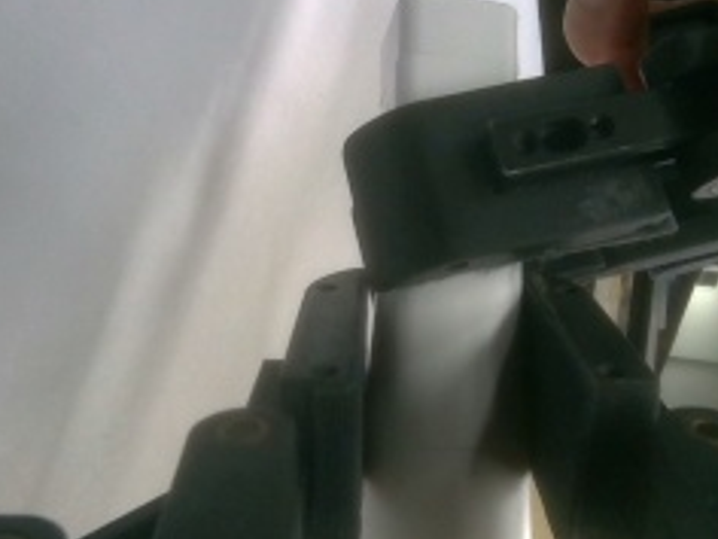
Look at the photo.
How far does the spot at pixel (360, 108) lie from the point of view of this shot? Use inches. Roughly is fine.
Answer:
About 8in.
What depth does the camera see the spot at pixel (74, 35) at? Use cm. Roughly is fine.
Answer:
About 10cm.
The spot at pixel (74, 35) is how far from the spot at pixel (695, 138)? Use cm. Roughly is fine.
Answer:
About 9cm.
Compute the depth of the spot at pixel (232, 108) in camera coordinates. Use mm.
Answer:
About 144mm.
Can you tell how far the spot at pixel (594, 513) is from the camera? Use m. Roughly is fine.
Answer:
About 0.07m.
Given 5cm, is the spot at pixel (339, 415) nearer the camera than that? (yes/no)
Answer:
No.
